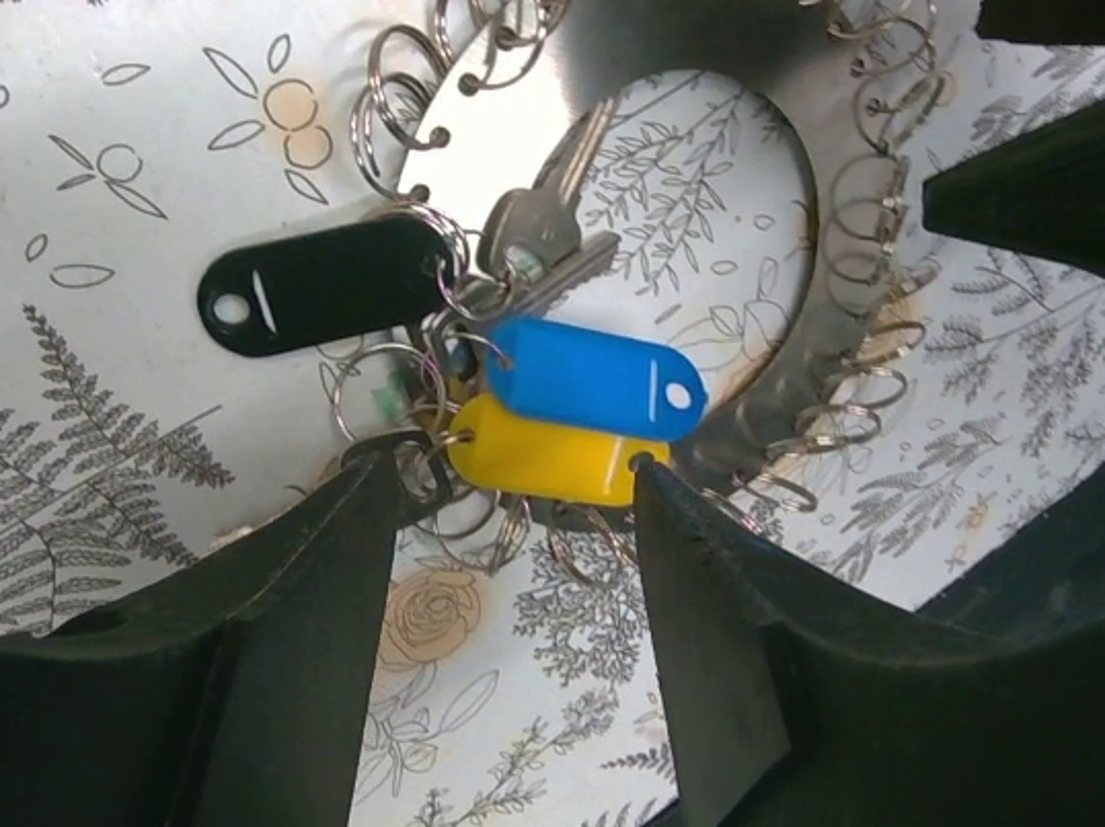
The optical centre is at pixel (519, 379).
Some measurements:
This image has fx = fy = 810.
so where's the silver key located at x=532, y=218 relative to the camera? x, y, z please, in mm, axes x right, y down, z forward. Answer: [3, -34, 171]
